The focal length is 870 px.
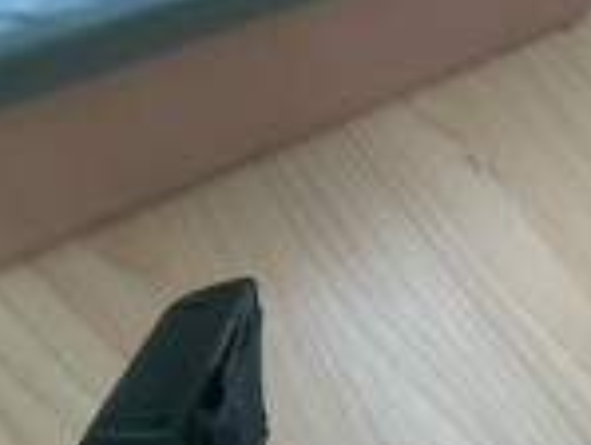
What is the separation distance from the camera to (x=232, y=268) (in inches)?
9.24

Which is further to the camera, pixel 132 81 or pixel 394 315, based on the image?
pixel 394 315

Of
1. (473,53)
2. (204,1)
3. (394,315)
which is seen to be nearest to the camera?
(204,1)

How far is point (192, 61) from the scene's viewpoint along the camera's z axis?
0.185 m

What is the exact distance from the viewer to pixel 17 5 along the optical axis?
225 mm

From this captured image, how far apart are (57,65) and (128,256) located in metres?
0.084

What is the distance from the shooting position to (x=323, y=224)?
0.245 meters

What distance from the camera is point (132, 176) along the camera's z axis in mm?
218

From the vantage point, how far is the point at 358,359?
0.227 metres

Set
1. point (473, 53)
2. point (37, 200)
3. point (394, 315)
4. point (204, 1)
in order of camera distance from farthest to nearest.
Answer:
point (473, 53), point (394, 315), point (37, 200), point (204, 1)

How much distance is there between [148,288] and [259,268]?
3.0 cm

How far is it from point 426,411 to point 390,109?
9.6 centimetres

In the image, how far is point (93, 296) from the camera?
0.741ft

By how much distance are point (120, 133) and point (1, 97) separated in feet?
0.138

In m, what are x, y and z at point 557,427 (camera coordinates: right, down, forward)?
(0.071, 0.055, 0.225)

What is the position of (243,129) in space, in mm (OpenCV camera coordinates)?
(-13, -24, 227)

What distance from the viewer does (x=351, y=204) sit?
0.819ft

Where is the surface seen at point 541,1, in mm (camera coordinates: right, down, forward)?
(75, -66, 259)

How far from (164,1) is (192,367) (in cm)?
9.7

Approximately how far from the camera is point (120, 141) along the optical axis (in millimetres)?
199

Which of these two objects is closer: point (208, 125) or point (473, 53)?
point (208, 125)

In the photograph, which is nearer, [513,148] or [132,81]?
[132,81]

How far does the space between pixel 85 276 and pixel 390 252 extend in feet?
0.270
